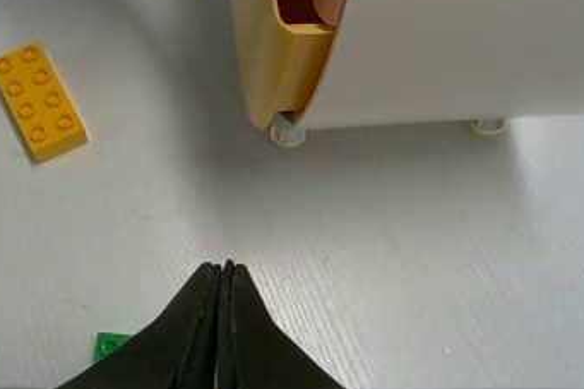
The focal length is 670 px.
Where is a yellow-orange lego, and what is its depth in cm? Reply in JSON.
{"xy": [50, 125], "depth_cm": 37.4}
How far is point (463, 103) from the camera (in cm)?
29.0
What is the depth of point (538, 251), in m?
0.40
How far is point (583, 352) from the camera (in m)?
0.38
